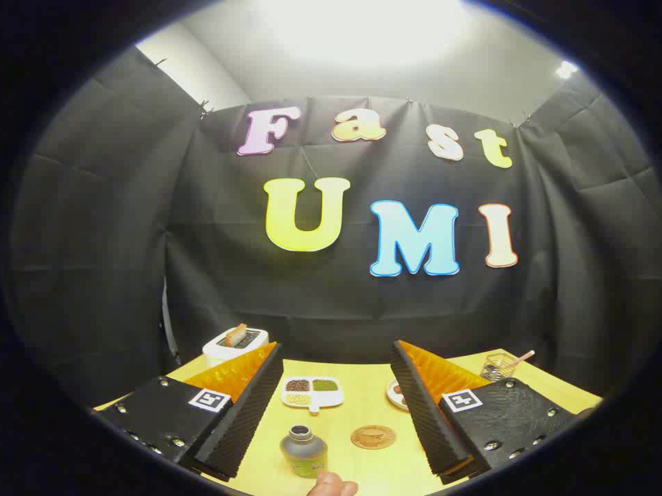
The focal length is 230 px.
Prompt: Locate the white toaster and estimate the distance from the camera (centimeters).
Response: x=234, y=342, 47.0 cm

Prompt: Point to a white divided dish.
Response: x=312, y=393

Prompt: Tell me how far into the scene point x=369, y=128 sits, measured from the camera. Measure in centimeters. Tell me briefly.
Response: About 86.8 cm.

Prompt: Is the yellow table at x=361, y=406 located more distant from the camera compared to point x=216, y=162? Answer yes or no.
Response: No.

